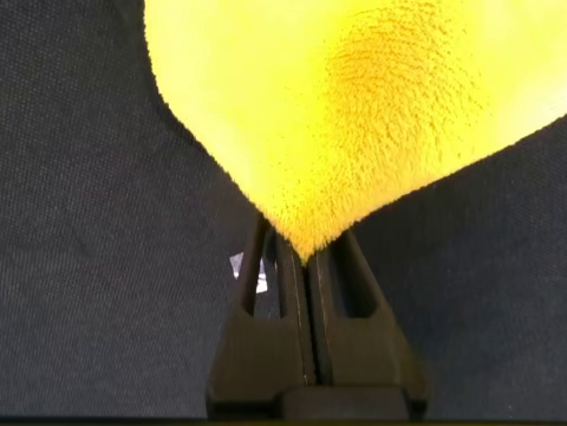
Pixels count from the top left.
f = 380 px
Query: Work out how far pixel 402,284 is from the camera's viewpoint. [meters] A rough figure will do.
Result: 0.22 meters
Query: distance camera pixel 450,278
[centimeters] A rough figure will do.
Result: 22 centimeters
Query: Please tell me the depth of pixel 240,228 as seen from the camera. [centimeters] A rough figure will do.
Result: 20 centimeters
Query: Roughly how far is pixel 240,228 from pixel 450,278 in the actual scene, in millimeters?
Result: 121 millimeters
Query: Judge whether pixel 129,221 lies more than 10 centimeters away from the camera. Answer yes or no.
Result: yes
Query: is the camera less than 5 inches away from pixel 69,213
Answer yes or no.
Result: no
